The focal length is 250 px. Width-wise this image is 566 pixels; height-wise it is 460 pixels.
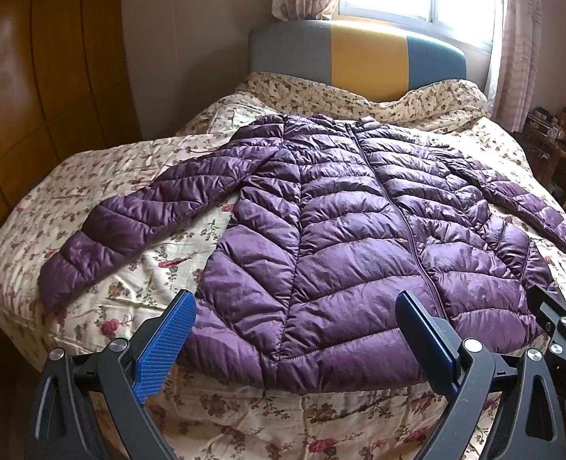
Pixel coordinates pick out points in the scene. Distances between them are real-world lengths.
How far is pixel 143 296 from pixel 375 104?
107.7 cm

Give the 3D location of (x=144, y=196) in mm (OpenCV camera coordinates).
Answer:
(-233, -54, 375)

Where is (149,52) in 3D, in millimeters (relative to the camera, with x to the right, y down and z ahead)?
(-889, -1133, 1161)

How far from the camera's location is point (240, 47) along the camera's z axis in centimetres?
115.6

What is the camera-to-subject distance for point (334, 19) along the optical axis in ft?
3.108

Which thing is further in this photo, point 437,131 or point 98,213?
point 437,131

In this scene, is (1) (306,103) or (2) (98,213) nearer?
(2) (98,213)

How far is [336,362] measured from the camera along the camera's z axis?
16.4cm

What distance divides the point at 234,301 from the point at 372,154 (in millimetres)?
395

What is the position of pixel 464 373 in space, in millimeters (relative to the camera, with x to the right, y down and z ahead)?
(58, 48, 56)

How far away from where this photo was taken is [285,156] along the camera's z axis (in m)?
0.431

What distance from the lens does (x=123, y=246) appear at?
0.290m

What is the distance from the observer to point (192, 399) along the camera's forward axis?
190 mm

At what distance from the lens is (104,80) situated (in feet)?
3.340

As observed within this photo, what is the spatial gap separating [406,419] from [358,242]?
0.653ft

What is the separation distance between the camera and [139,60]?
3.902ft

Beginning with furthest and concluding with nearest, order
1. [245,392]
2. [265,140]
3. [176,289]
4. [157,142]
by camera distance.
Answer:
[157,142]
[265,140]
[176,289]
[245,392]

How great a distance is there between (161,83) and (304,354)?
1751 mm

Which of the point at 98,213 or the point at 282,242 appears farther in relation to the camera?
the point at 98,213

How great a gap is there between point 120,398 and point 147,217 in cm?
32.2

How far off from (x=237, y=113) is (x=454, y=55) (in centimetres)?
116.4

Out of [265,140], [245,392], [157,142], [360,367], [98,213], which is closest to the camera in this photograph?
[360,367]

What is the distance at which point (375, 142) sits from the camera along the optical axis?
50.0cm
